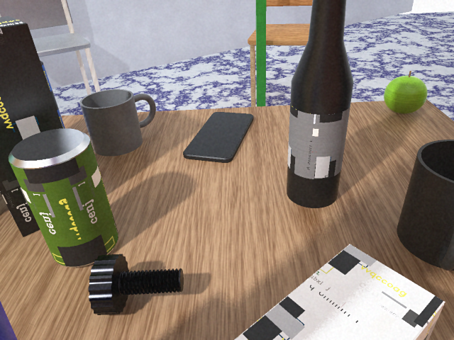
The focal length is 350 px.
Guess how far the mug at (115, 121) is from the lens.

That's 50.1cm.

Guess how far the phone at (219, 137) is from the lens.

That's 54.1cm.

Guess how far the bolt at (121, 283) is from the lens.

That's 28.7cm.

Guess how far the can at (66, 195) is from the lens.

That's 29.8cm.

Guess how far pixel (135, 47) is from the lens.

That's 301.9cm.

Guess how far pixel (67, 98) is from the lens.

That's 261.5cm.

